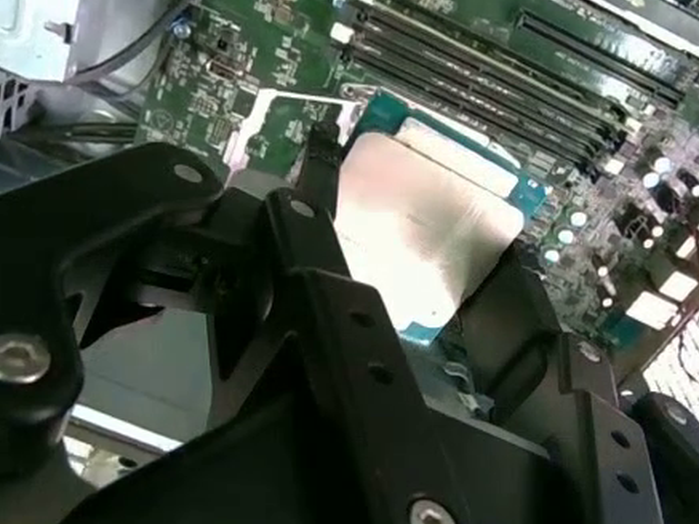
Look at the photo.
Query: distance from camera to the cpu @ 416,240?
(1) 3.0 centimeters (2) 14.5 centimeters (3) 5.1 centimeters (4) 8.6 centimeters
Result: 2
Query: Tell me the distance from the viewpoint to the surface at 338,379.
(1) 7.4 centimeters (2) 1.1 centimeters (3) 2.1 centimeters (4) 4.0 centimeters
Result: 1
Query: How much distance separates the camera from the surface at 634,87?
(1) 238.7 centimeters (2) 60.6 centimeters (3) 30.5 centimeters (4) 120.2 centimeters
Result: 3
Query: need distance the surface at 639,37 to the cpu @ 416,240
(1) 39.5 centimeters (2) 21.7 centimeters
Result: 2
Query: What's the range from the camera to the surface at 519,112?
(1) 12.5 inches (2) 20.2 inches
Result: 1
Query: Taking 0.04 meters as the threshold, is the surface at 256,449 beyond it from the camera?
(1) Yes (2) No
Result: 1
